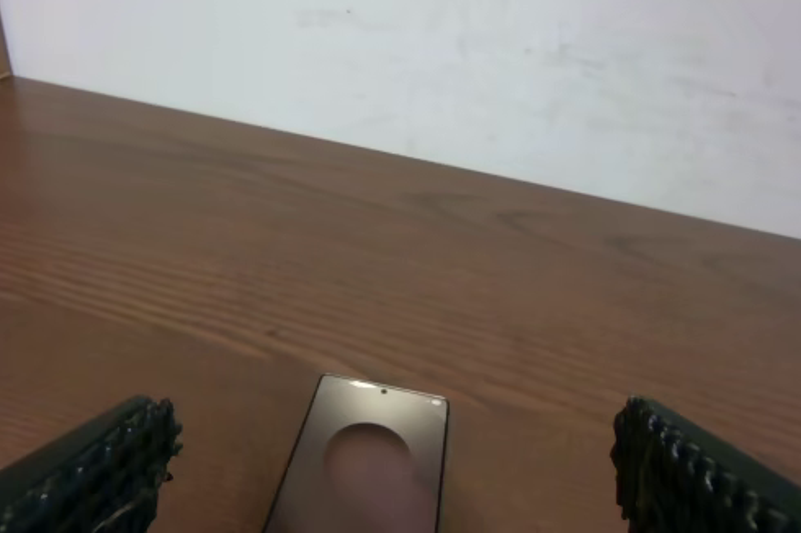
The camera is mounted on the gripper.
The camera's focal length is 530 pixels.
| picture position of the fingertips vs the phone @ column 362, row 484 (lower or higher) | higher |
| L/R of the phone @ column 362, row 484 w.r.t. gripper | left |
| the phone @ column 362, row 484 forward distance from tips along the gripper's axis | 10.9 centimetres |
